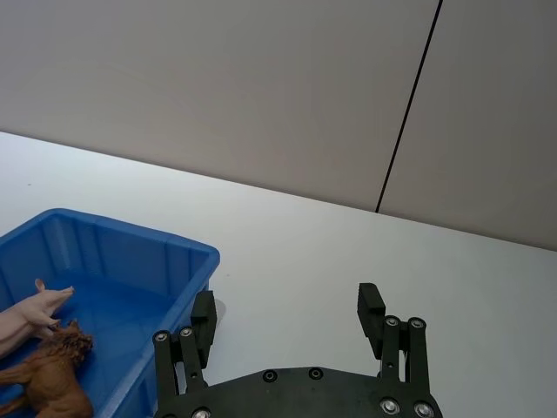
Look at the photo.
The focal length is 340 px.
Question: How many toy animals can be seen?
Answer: Two toy animals can be seen.

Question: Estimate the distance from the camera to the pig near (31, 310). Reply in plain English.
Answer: It's roughly 27.1 centimetres from the lens.

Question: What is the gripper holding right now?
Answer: The gripper isn't holding anything.

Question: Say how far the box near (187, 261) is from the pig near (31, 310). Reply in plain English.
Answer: roughly 12.6 centimetres

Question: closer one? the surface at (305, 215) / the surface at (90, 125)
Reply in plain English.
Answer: That would be the surface at (305, 215).

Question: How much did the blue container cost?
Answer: Can't tell from the photo.

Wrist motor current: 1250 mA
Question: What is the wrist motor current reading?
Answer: 1250 mA

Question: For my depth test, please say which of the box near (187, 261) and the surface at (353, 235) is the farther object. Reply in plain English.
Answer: The surface at (353, 235), it's more distant.

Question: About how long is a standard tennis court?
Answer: A standard tennis court is about 23.8 metres long.

